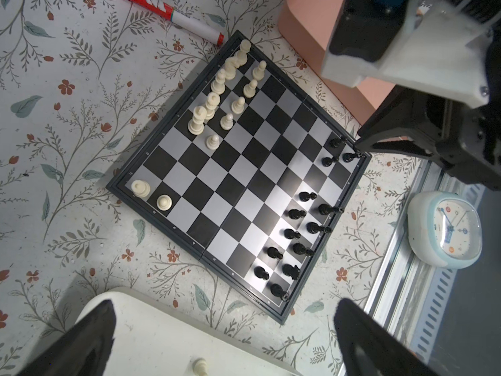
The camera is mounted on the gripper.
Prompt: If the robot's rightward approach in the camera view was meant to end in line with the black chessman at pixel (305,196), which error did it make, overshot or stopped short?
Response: Stopped short

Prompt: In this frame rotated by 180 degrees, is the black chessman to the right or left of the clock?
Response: Right

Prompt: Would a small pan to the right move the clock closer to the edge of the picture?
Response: No

